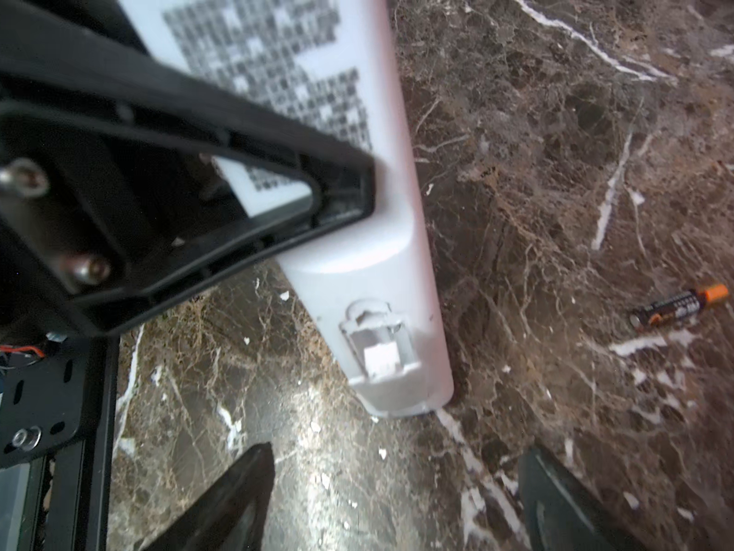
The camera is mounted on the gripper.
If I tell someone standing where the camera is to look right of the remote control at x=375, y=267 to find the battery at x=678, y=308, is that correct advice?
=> Yes.
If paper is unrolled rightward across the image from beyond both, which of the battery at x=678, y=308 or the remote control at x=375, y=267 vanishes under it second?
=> The battery.
